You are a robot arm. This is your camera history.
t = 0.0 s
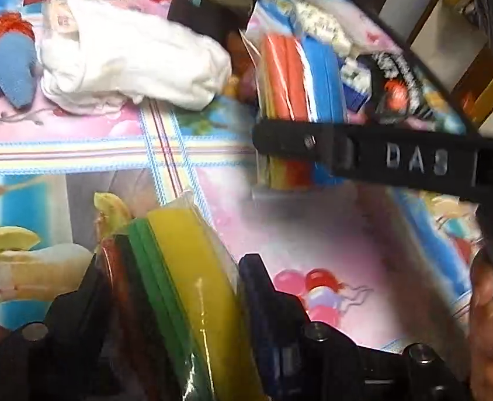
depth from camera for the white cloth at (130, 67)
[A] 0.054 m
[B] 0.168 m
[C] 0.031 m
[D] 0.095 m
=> B
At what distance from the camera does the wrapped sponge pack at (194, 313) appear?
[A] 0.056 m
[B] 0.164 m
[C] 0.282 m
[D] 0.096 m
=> D
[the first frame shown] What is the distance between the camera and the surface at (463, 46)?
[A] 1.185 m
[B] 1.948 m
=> A
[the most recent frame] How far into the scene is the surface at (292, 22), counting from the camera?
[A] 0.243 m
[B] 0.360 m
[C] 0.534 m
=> B
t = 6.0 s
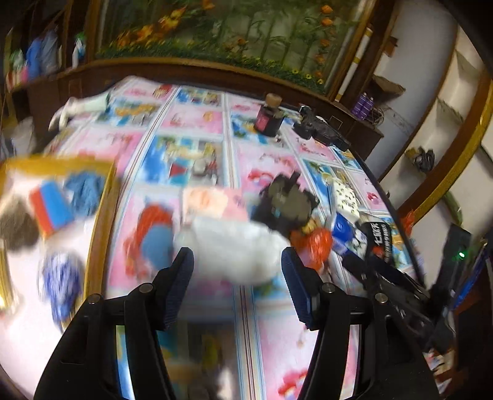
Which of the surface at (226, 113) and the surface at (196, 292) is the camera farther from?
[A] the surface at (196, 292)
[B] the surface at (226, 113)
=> B
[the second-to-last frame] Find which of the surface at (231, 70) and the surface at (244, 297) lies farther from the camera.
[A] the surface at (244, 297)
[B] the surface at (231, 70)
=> B
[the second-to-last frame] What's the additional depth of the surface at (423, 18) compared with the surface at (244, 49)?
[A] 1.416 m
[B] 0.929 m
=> B
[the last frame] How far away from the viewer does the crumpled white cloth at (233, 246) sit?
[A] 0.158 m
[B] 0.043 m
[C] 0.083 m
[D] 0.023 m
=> A
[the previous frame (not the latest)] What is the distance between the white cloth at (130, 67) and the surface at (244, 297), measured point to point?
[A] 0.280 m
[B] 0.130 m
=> B
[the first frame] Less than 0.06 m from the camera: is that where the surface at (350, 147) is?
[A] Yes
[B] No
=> B
